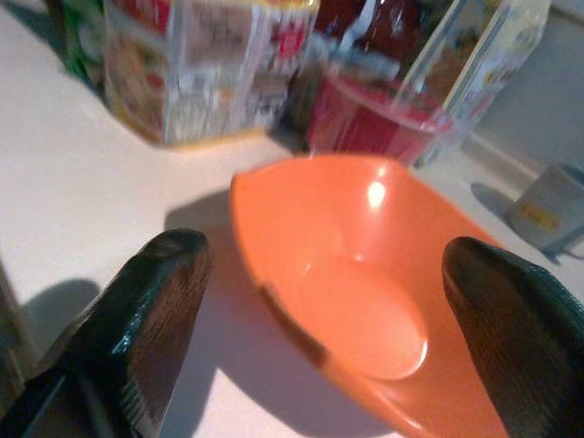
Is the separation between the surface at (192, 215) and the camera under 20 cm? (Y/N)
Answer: N
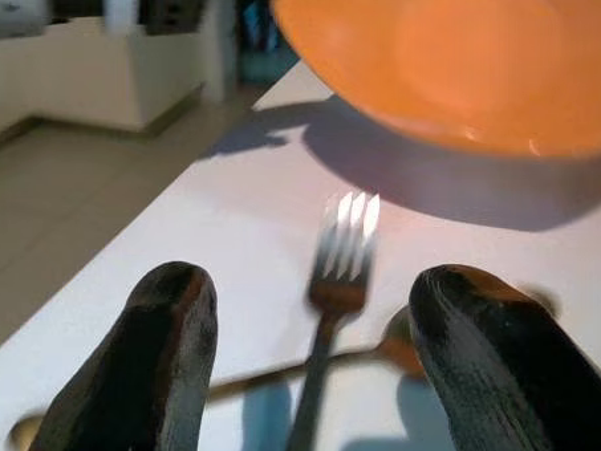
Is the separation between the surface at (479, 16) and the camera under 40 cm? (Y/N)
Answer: Y
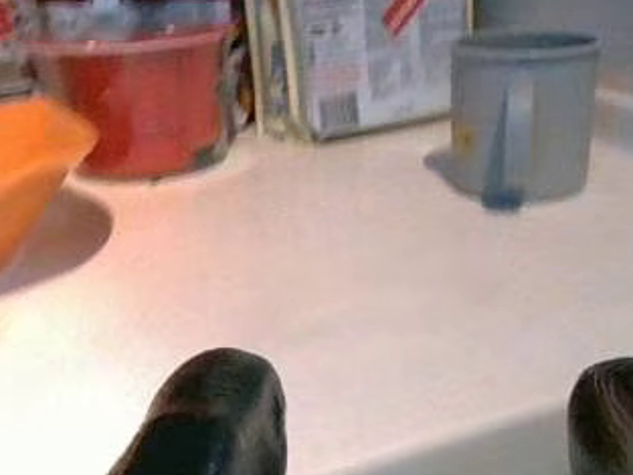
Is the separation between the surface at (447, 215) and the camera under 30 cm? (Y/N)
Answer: N
